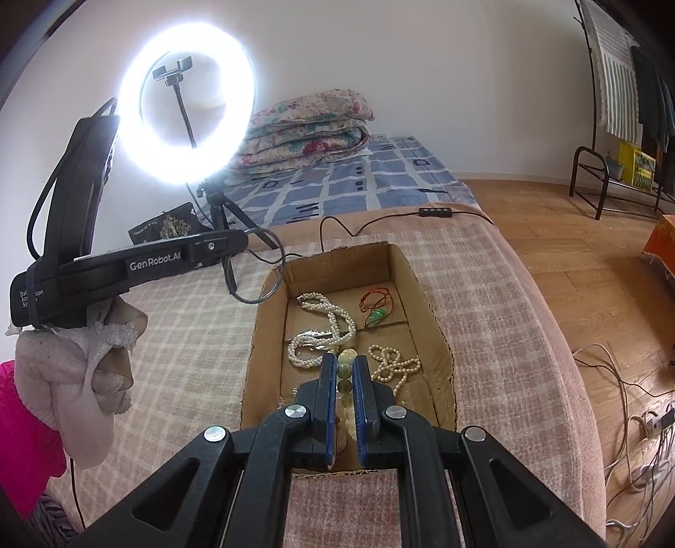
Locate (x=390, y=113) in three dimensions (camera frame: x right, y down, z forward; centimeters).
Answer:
(29.7, -103.6, 121.6)

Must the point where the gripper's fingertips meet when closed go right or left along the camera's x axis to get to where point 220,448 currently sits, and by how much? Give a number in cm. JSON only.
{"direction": "left", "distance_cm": 3.3}

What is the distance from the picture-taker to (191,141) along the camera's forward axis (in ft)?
1.010

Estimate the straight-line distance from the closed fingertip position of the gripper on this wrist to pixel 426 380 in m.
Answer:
0.147

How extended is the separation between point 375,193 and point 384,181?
0.088m

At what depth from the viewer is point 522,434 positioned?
0.172m

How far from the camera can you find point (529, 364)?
216 millimetres

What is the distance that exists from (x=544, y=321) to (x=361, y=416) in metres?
0.306

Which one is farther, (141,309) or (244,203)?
(244,203)

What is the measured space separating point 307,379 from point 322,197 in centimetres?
57.9

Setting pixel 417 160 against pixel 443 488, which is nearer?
pixel 443 488

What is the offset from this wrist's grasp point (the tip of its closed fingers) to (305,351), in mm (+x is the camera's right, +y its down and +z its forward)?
(-41, 33, 170)

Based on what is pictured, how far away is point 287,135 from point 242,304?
87.9 centimetres

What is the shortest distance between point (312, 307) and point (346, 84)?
4.678 feet

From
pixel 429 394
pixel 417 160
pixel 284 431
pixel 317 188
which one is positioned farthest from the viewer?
pixel 417 160

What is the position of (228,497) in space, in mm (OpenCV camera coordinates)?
(-29, 53, 47)

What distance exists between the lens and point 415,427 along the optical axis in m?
0.068

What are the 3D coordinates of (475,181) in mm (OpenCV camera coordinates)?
(873, -718, 1390)

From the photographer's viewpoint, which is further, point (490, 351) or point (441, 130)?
point (441, 130)

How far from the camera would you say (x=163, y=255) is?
0.103m

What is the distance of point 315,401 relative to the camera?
83 mm

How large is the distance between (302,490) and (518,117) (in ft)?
6.331

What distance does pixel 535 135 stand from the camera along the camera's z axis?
1094 mm

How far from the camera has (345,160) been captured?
0.989m

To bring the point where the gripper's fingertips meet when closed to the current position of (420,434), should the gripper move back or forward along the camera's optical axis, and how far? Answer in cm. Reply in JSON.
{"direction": "back", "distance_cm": 6.5}

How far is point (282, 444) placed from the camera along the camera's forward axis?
6.0 cm

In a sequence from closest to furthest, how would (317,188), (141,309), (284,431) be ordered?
1. (284,431)
2. (141,309)
3. (317,188)
